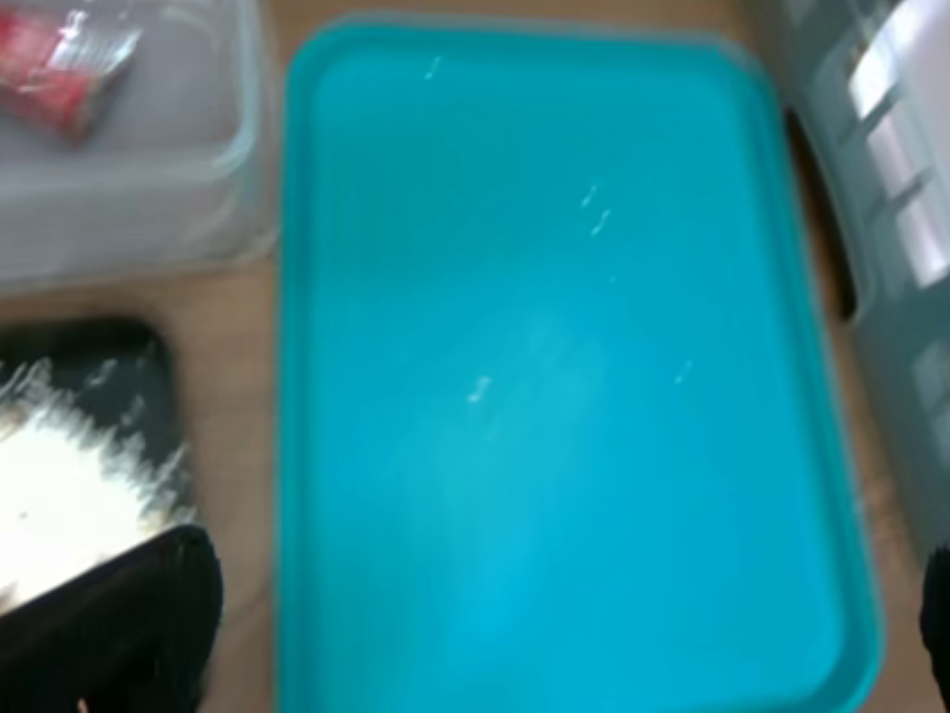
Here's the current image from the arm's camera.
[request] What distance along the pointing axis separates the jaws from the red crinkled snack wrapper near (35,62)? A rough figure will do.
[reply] 33 cm
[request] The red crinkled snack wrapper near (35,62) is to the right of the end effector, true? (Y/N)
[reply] N
